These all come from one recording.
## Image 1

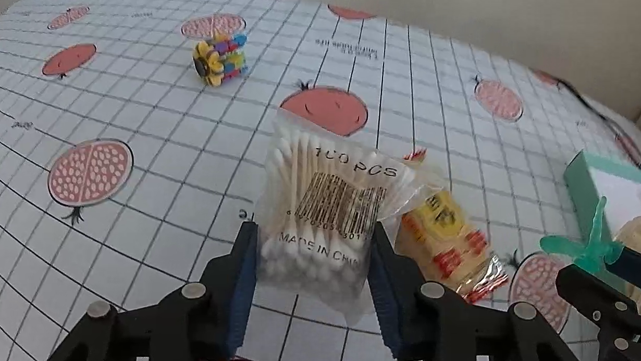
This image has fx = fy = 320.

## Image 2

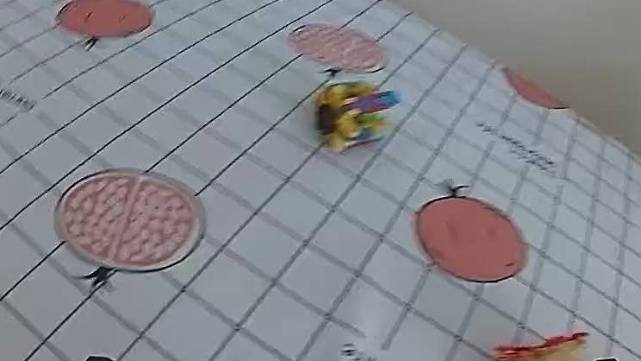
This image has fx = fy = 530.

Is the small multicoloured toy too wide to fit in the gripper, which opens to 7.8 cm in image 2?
nope
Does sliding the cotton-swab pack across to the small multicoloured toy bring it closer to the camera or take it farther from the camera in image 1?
farther
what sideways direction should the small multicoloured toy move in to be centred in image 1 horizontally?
right
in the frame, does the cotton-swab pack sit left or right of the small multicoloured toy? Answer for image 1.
right
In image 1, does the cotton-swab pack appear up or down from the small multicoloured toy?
down
